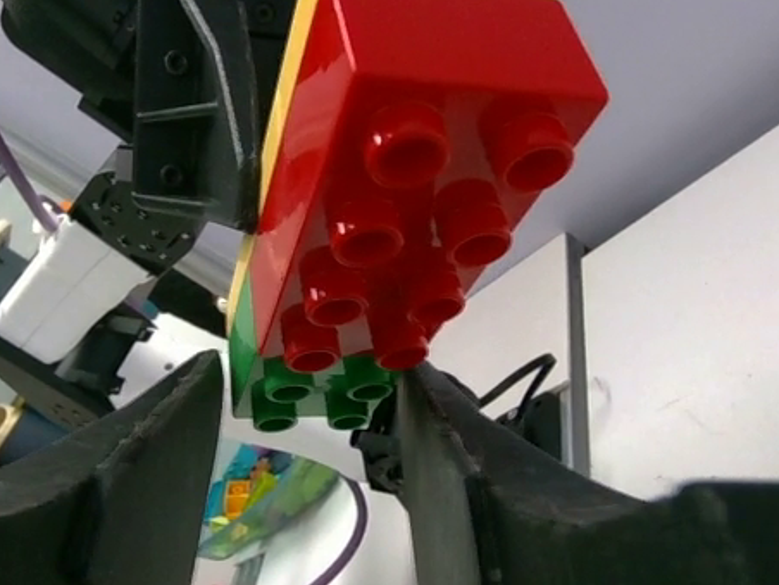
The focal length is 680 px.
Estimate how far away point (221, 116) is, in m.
0.14
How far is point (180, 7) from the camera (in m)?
0.17
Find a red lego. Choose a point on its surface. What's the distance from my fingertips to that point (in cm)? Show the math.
Where the fingertips would meet: at (308, 365), depth ≈ 14.9 cm
Red lego: at (447, 99), depth ≈ 7.6 cm
Forward = object depth − fingertip depth = 7.6 − 14.9 = -7.3 cm
Right of the fingertips ≈ 1.8 cm
Down from the fingertips ≈ -3.9 cm
Distance = √(forward² + right² + down²) = √((-7.3)² + 1.8² + (-3.9)²) = 8.5 cm
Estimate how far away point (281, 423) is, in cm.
14.7
